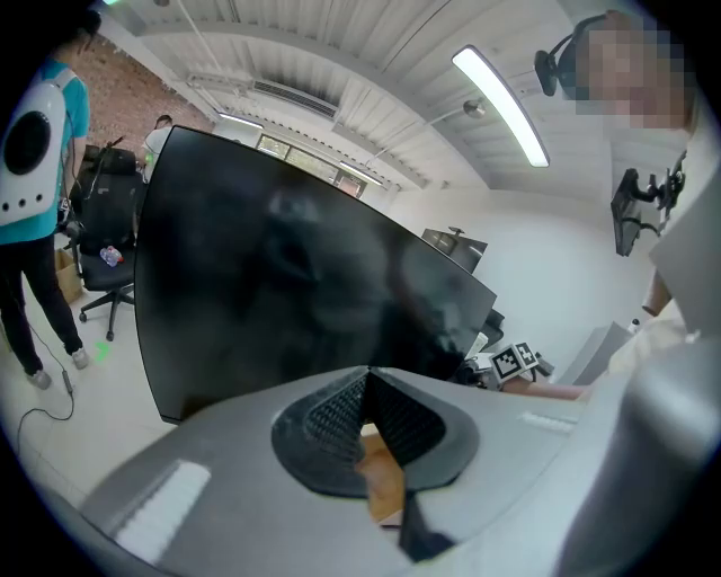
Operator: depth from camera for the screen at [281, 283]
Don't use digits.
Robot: Six inches
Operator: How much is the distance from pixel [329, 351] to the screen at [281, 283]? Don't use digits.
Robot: Four inches
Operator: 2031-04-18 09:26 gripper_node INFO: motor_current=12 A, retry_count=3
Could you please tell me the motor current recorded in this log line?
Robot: The recorded motor current is 12 A.
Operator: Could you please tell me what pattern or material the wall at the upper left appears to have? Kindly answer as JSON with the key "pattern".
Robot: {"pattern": "brick"}
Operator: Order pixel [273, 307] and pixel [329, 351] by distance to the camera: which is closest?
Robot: Pixel [273, 307]
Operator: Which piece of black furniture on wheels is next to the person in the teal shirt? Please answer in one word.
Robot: Chair
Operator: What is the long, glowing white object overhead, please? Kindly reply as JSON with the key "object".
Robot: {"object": "ceiling light"}
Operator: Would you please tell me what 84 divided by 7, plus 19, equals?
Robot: It equals 31.
